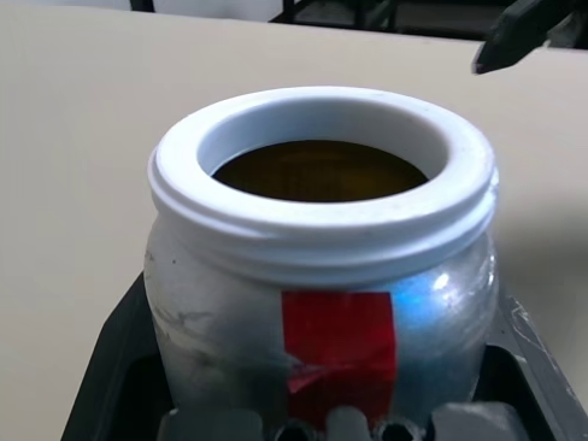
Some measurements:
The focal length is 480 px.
farther one between the point at x=117, y=174 and the medicine seen at x=318, y=169: point at x=117, y=174
sensor-to-point at x=253, y=206 distance (centimeters): 6.6
Euclidean distance the medicine seen at x=318, y=169 to the point at x=494, y=86 (centimeters): 50.5
range to the point at x=398, y=172 (centimeters): 9.6
